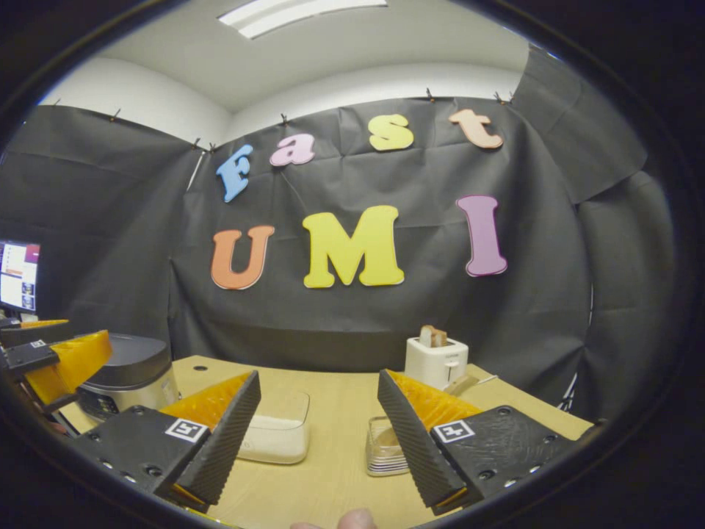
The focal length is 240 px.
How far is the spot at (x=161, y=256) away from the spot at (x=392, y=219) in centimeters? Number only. 110
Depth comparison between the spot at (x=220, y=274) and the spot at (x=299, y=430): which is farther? spot at (x=220, y=274)
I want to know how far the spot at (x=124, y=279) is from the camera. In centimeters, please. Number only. 70
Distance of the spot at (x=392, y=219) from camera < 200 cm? Yes.
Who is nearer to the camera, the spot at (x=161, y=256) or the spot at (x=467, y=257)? spot at (x=467, y=257)
